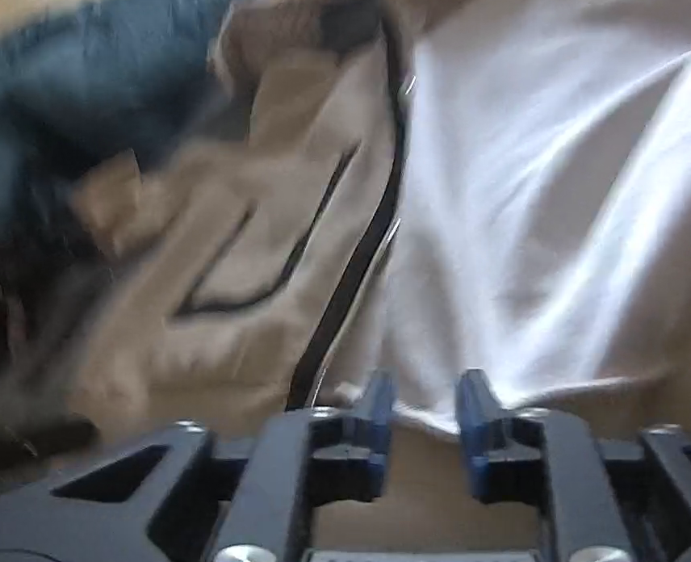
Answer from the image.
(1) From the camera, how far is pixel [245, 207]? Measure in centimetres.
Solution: 45.7
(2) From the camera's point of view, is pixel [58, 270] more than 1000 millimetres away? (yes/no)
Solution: No.
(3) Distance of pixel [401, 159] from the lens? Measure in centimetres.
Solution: 35.3
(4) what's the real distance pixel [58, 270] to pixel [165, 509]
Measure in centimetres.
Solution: 88.5
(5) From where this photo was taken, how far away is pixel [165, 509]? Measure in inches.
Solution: 2.8
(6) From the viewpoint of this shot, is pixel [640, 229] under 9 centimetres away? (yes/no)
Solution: No.
